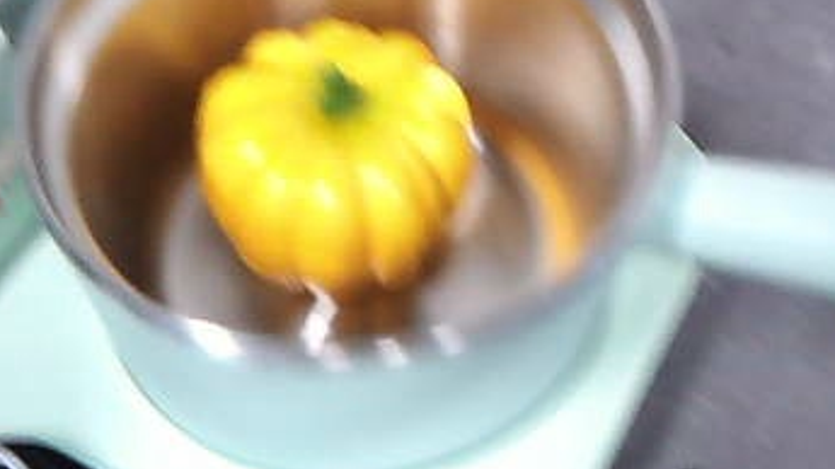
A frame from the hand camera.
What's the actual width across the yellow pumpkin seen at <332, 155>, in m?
About 0.077 meters
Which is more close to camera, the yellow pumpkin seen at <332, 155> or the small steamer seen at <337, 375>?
The small steamer
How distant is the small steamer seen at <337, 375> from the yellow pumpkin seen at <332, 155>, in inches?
About 3.1 inches
